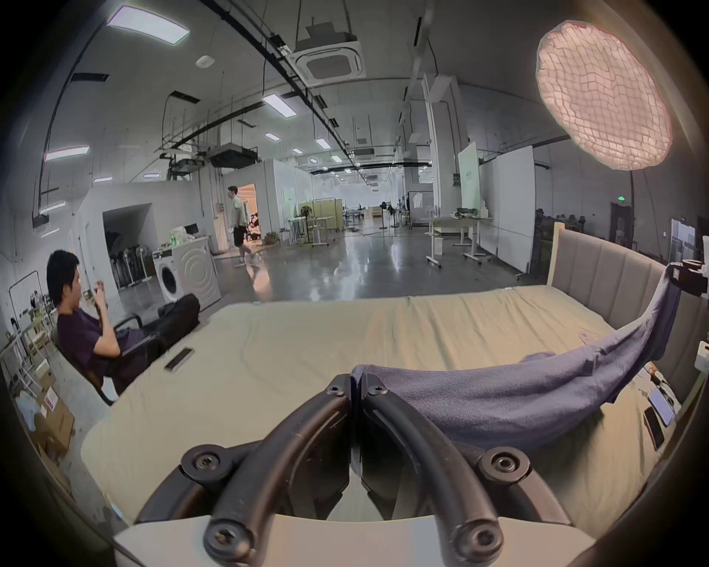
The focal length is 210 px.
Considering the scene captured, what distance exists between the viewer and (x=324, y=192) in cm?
691.4

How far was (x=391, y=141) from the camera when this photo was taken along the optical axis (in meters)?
6.536

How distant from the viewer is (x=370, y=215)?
6.675 metres

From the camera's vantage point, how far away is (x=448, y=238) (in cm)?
509.4

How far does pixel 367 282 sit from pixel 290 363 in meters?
2.102

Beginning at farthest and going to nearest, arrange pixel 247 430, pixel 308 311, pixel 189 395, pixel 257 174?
pixel 257 174 → pixel 308 311 → pixel 189 395 → pixel 247 430

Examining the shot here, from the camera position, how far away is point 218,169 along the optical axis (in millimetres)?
5588

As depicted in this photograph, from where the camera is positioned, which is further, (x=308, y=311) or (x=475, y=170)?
(x=475, y=170)

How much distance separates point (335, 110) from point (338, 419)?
7865 mm

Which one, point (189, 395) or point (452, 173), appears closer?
point (189, 395)

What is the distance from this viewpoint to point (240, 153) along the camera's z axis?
5.054m

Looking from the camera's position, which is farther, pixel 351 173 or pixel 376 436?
pixel 351 173

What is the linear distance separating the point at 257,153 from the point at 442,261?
22.450ft

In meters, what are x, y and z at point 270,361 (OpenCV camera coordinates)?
(-0.277, 0.252, 0.628)

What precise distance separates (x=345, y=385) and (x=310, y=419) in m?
0.028

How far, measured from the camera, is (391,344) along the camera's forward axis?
0.677 meters

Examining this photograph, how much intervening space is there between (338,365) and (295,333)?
0.870ft

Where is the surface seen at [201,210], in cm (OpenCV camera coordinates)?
(-525.8, -253.4, 567.3)

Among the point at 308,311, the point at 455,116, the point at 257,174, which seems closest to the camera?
the point at 308,311

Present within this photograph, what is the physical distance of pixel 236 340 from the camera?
2.455ft

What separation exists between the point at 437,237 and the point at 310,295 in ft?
8.247

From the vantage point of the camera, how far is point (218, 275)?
389.6 cm

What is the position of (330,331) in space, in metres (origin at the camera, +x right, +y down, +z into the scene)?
(-0.093, 0.180, 0.786)
